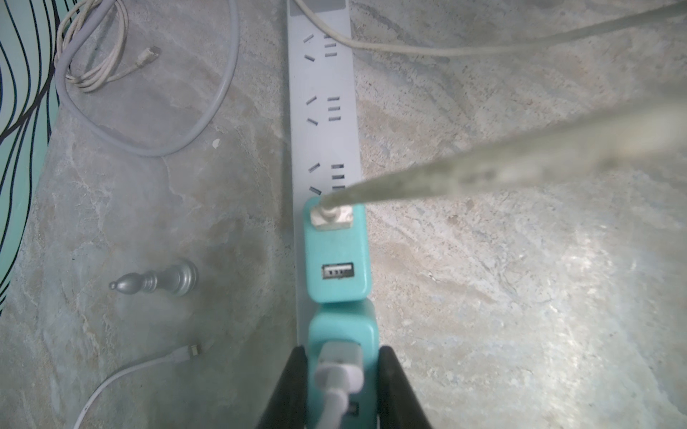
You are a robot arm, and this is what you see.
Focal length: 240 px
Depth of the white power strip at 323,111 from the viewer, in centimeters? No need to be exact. 15 cm
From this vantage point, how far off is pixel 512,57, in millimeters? 157 mm
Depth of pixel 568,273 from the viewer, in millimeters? 137 mm
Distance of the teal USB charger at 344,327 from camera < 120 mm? yes
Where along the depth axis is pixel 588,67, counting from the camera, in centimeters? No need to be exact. 15 cm
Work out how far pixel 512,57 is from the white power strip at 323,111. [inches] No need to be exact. 5 in
